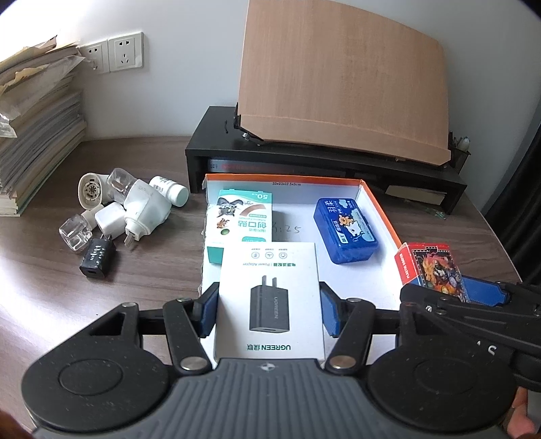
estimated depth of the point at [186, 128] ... 0.504 m.
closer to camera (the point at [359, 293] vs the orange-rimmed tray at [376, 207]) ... The point at [359, 293].
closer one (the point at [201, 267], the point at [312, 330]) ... The point at [312, 330].
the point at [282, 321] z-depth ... 0.123 m.
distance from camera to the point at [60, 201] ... 0.328 m.
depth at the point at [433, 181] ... 0.358 m.
